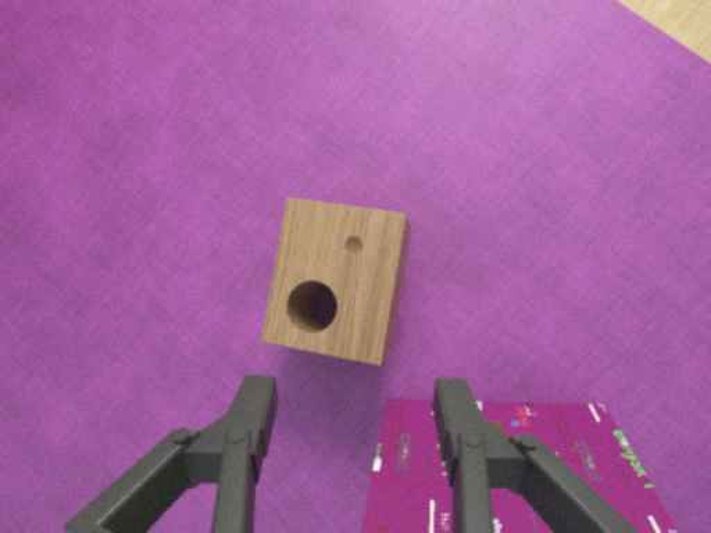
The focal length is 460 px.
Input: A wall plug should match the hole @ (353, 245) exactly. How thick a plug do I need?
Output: Approx. 10 mm.
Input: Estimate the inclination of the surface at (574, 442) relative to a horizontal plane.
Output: Approx. 68°.
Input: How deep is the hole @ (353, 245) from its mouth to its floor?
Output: Approx. 4 mm.
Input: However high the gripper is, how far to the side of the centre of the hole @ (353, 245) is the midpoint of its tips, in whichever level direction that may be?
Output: Approx. 65 mm.
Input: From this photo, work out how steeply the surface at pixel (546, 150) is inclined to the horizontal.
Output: Approx. 0°.
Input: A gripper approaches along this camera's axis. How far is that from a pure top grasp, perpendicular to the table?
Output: Approx. 12°.
